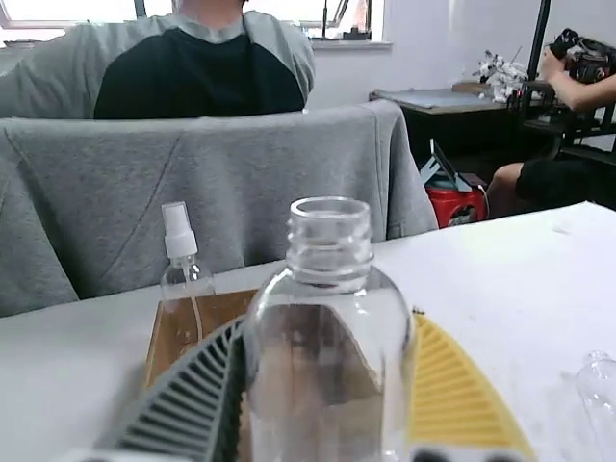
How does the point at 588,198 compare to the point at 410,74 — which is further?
the point at 410,74

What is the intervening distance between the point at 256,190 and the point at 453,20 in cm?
208.7

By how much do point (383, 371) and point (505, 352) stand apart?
0.333m

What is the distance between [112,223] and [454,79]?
7.195ft

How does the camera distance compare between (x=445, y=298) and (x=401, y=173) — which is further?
(x=401, y=173)

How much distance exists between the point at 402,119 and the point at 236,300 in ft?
1.033

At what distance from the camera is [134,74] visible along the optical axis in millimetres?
584

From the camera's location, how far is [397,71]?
2.183 meters

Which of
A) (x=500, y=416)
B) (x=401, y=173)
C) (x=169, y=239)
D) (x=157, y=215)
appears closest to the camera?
(x=500, y=416)

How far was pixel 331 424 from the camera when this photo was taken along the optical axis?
3.81 inches

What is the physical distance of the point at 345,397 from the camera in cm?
9.5

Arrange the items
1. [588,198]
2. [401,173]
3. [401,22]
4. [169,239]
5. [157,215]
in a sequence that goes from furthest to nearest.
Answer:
[401,22] → [588,198] → [401,173] → [157,215] → [169,239]

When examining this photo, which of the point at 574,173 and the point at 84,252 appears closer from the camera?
the point at 84,252

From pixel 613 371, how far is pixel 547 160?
1.349 meters

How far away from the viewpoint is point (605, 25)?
2.343 metres

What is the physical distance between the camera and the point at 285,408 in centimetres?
10.0

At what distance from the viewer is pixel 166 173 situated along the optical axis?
438 millimetres

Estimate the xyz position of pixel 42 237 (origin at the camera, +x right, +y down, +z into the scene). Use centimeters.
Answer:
(-26.7, 0.6, 43.8)

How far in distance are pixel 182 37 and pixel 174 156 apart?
253mm

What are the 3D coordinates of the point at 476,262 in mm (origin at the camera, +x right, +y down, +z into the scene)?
(203, 37, 528)

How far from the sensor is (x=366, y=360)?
0.094 m

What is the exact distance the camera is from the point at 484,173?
6.155 ft

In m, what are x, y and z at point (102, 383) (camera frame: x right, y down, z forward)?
(-0.170, 0.125, 0.358)
